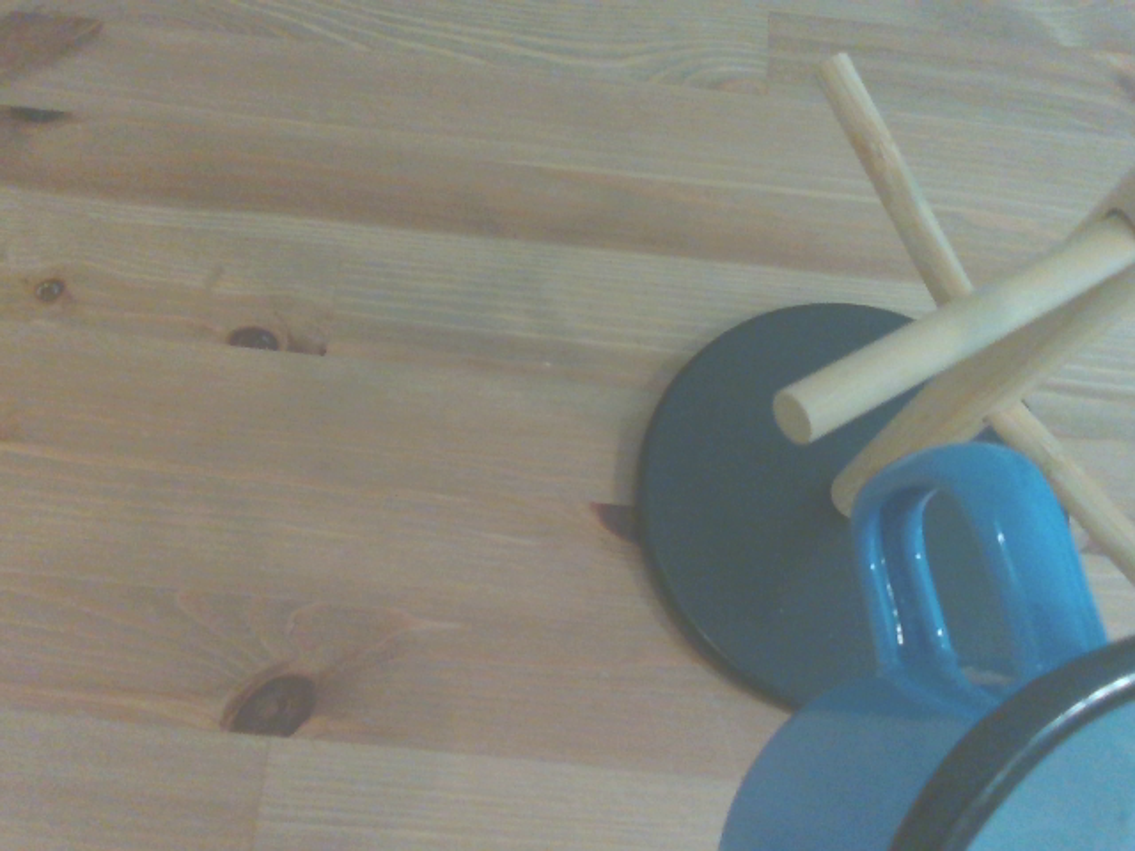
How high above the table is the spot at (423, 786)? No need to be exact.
0 centimetres
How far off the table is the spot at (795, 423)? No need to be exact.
22 centimetres
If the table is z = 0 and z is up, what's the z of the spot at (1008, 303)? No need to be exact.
22 centimetres
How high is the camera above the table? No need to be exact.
38 centimetres
